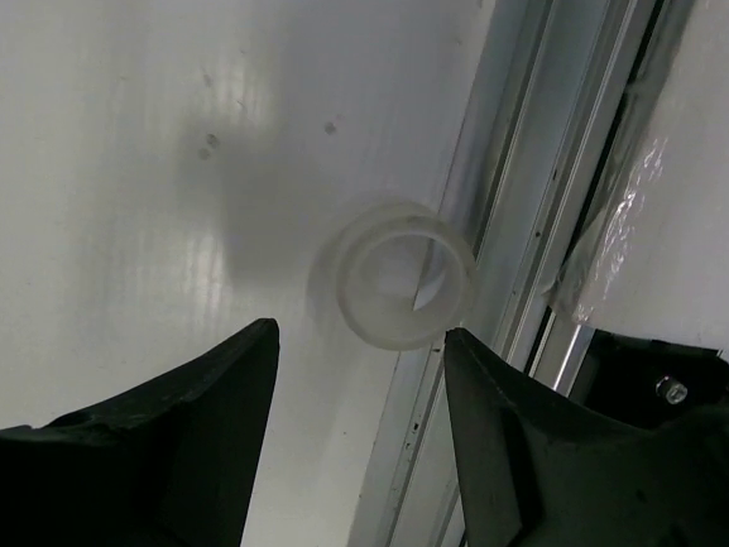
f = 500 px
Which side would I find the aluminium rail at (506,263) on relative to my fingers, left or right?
right
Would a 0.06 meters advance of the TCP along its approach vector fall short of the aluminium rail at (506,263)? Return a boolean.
False
